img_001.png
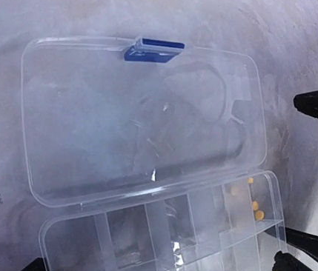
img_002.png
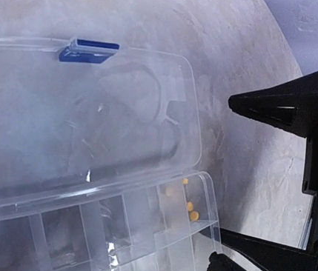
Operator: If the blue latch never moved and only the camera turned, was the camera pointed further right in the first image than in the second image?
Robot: No
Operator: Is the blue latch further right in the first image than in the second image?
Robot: Yes
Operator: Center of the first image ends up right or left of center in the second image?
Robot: Left
